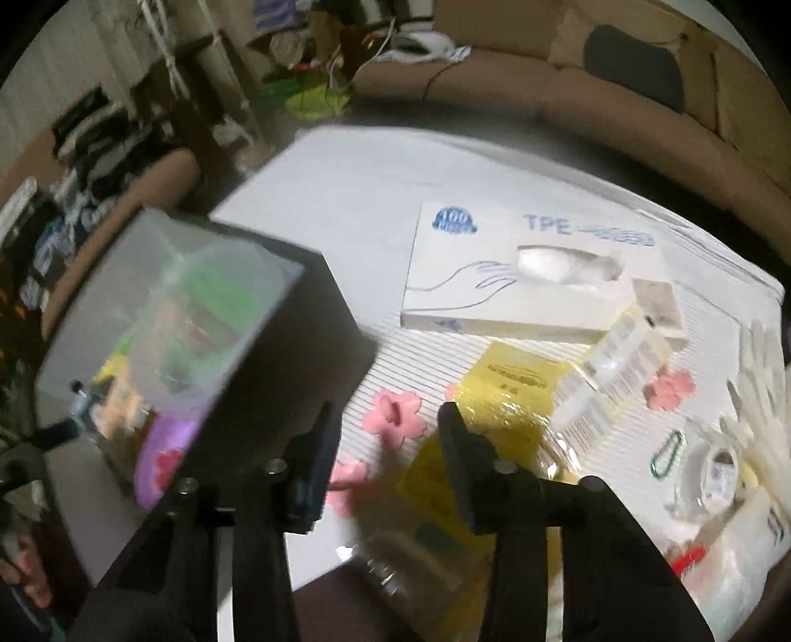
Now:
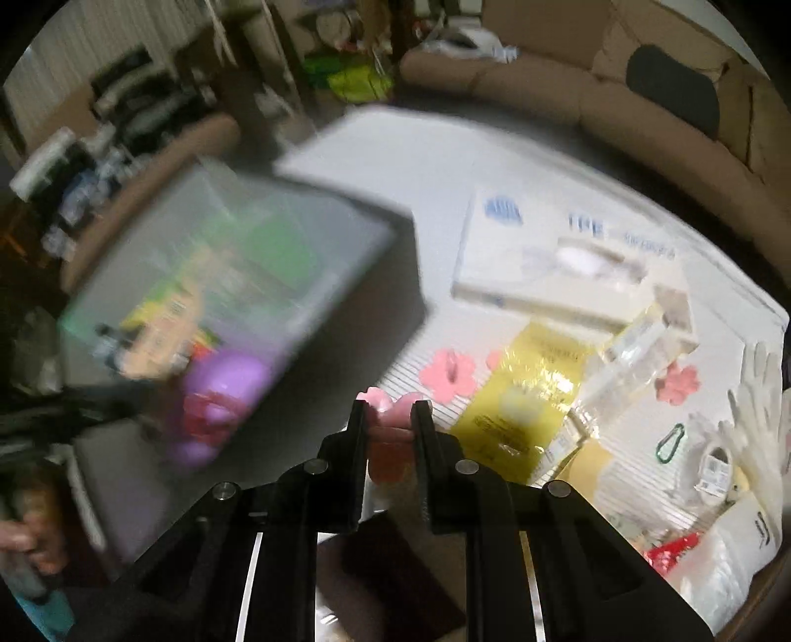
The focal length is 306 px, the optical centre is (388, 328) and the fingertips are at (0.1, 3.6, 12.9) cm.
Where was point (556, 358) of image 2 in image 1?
[520, 389]
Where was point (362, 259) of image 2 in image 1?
[278, 300]
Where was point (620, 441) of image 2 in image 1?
[606, 463]
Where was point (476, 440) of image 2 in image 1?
[426, 490]
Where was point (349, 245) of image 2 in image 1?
[266, 288]
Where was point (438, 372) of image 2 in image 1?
[382, 415]
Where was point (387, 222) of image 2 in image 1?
[298, 265]
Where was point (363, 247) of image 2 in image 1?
[279, 288]
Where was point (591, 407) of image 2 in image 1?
[567, 434]
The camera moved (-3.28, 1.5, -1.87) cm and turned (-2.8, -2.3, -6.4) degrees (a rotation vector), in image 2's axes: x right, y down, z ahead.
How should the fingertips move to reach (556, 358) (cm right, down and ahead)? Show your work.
Match in image 1: (520, 389)
Lens distortion: too large to triangulate
Depth by eye ≈ 18.1 cm
Right of the camera ≈ 11.2 cm
Down from the camera ≈ 2.0 cm
From the fingertips = (right, down, depth) − fingertips = (11.2, 2.0, 18.1) − (0.1, 3.6, 12.9) = (11.1, -1.6, 5.2) cm
If I closed now, would that point be between the fingertips? no
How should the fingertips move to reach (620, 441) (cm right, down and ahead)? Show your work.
Match in image 1: (606, 463)
Lens distortion: too large to triangulate
Depth by eye ≈ 17.7 cm
Right of the camera ≈ 18.3 cm
Down from the camera ≈ 8.9 cm
From the fingertips = (right, down, depth) − fingertips = (18.3, 8.9, 17.7) − (0.1, 3.6, 12.9) = (18.2, 5.3, 4.8) cm
If I closed now, would that point be between the fingertips? no
